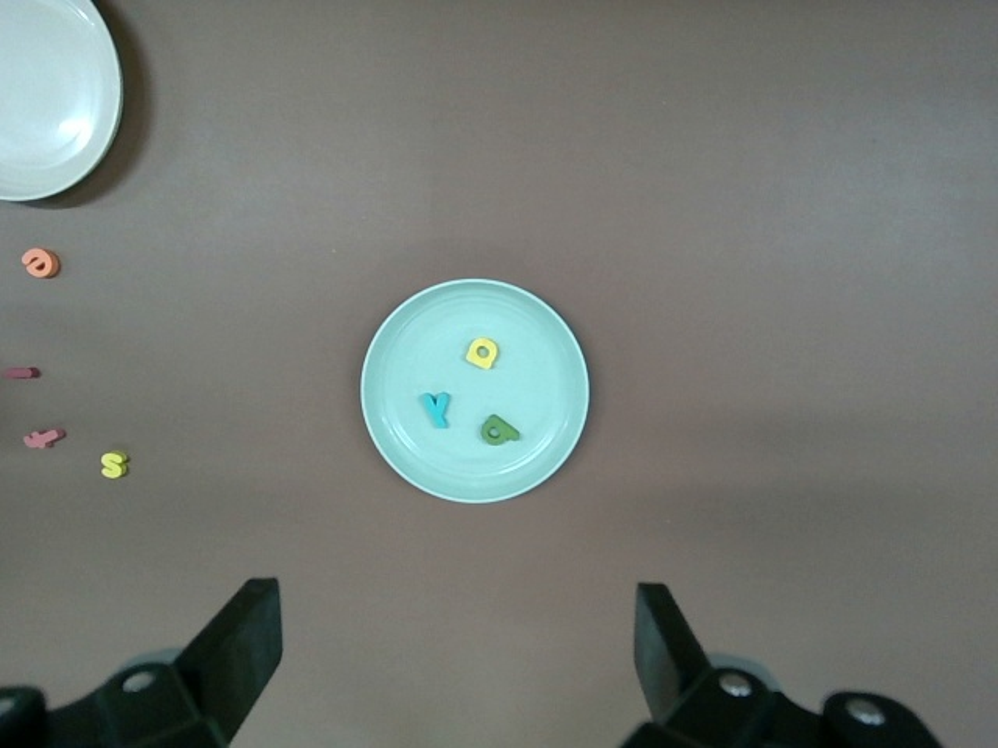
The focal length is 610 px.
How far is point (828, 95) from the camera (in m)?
0.501
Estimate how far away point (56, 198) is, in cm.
53.6
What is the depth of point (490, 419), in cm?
54.9
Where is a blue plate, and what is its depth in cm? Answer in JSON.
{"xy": [442, 443], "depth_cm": 55.5}
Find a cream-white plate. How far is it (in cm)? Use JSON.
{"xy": [60, 70], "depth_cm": 51.2}
